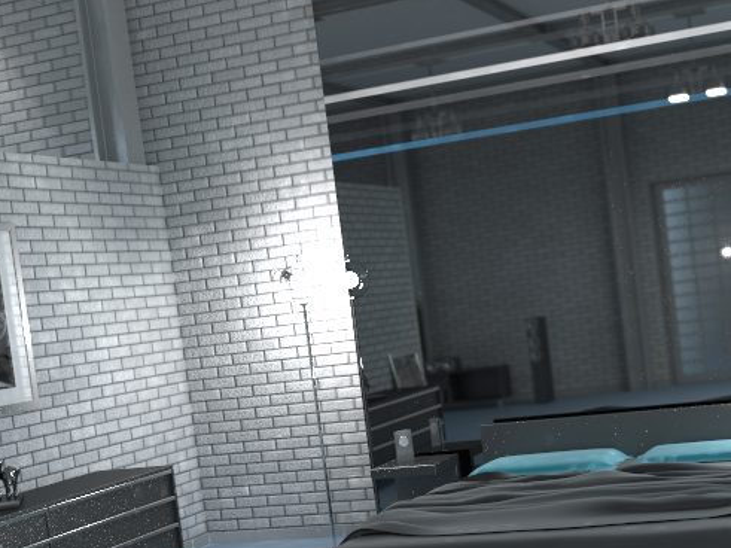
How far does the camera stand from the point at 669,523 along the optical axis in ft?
17.0

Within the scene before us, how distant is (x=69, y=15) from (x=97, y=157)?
108 cm

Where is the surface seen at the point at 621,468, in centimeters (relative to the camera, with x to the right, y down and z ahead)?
(123, 93, 626)

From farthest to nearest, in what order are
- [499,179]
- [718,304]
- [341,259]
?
1. [341,259]
2. [499,179]
3. [718,304]

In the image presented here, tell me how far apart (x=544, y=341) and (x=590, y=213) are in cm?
78

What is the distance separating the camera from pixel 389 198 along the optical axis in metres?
7.97

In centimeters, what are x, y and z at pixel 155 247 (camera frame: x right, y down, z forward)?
(-134, -16, 861)

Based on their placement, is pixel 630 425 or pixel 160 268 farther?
pixel 160 268

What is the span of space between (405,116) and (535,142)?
817mm

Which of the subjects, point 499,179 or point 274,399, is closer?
point 499,179

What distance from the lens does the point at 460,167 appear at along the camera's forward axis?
7.78 meters

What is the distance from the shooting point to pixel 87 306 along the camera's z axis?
25.8 feet

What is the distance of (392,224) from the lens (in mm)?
7966

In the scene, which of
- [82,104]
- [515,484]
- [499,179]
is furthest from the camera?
[82,104]

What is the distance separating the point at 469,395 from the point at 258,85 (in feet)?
7.83

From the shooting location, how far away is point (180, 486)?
850 cm

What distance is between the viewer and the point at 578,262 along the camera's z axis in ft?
24.7

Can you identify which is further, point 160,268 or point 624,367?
point 160,268

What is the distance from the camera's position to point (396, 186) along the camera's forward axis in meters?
7.95

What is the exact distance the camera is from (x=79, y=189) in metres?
7.95

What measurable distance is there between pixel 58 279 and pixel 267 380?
1.55 m

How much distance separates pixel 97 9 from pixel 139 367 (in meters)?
2.31

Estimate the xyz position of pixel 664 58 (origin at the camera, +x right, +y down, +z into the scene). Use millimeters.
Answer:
(1651, -1184, 7292)
